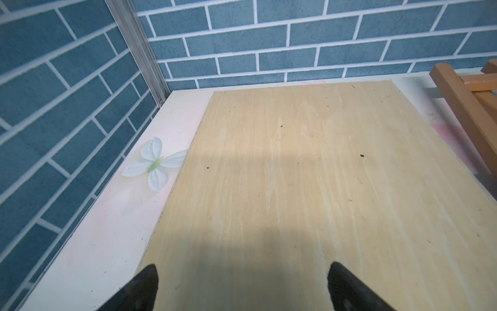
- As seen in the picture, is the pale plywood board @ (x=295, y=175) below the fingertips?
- no
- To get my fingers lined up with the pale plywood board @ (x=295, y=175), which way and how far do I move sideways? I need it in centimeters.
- right: 6.0 centimeters
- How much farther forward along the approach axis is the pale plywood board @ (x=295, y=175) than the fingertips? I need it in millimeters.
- 109 millimeters
